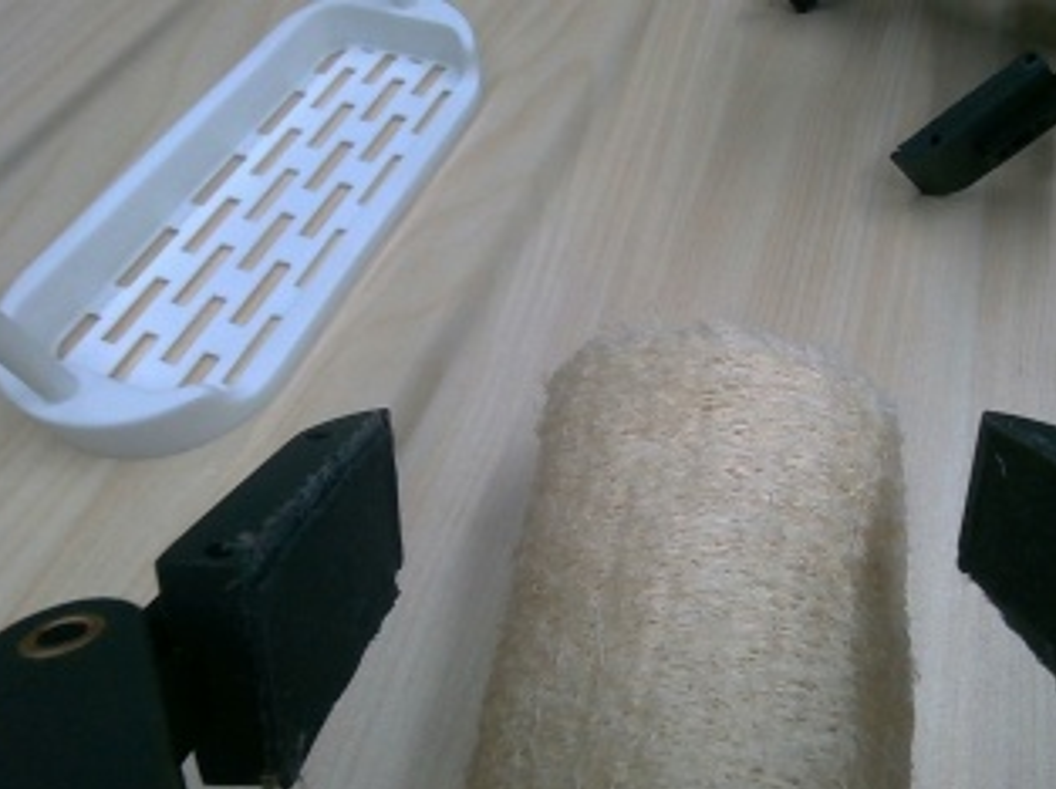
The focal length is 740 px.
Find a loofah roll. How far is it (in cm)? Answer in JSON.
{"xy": [700, 682], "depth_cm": 8.7}
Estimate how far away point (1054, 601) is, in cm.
8.1
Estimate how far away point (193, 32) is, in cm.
25.3
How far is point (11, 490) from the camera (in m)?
0.164
